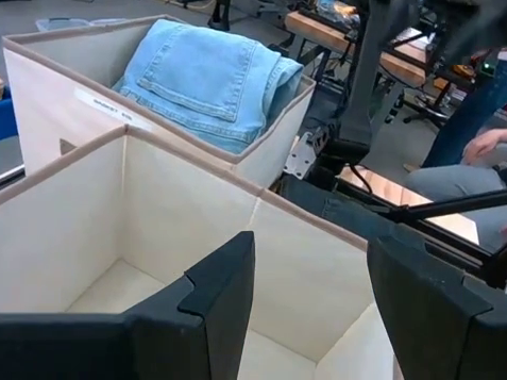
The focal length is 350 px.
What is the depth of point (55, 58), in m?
0.407
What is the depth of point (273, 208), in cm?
30.5
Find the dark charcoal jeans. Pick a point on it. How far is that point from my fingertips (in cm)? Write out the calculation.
Where the fingertips would meet: pixel (310, 252), depth ≈ 11.0 cm
Dark charcoal jeans: pixel (323, 203), depth ≈ 57.7 cm
Ahead = object depth − fingertip depth = 57.7 − 11.0 = 46.7 cm
Right of the fingertips ≈ 6.6 cm
Down from the fingertips ≈ 0.1 cm
Total distance = √(ahead² + right² + down²) = √(46.7² + 6.6² + 0.1²) = 47.2 cm
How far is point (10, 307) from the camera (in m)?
0.280
